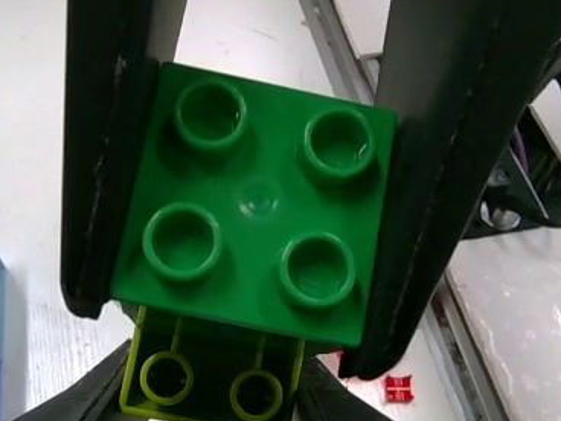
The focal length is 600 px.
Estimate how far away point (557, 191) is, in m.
0.471
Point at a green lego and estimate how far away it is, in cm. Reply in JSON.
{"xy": [253, 220], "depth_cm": 7.8}
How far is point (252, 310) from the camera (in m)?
0.078
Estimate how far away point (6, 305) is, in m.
0.412
